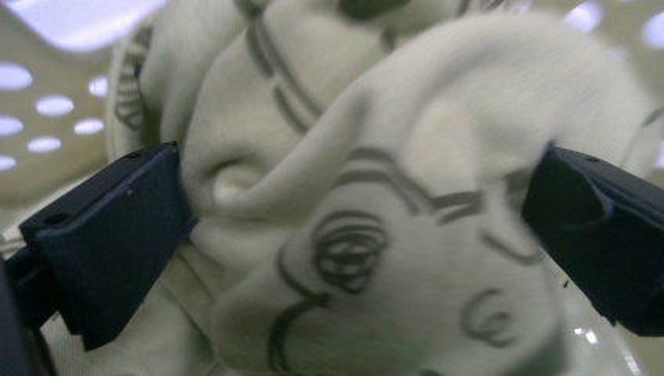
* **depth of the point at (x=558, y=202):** 7.8 cm
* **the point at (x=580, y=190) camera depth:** 7.2 cm
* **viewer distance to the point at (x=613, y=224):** 6.6 cm
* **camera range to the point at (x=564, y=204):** 7.6 cm
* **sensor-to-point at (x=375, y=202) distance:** 7.3 cm
